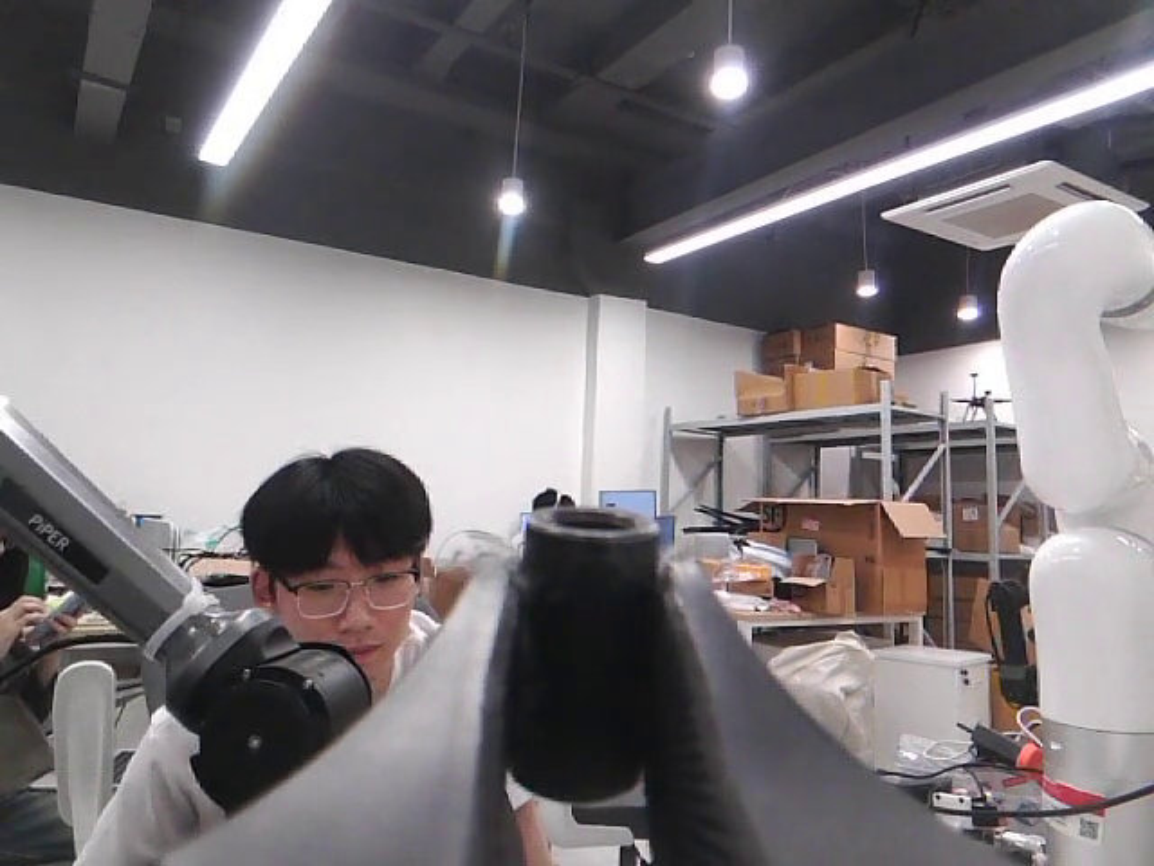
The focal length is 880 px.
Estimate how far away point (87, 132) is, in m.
3.60
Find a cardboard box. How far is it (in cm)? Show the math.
Position in the image: (763, 396)
Endpoints: (737, 394), (785, 389)
Apparent size = sqrt((785 - 737)**2 + (394 - 389)**2) = 48 px
Actual size ~ 27.0 cm
Depth = focal length * actual size / apparent size = 880 * 27.0 / 48 = 495.0 cm
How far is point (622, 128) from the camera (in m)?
4.44
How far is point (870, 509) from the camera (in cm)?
346.3
